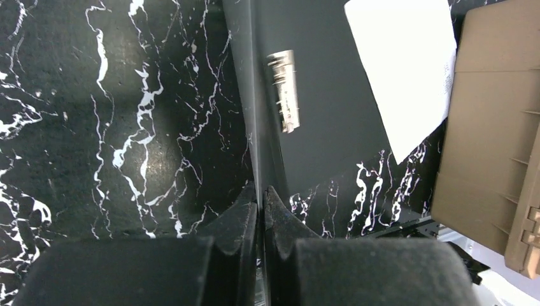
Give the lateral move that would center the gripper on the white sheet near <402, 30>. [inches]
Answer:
8.7 in to the right or so.
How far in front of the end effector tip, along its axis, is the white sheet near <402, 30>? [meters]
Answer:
0.350 m or so.
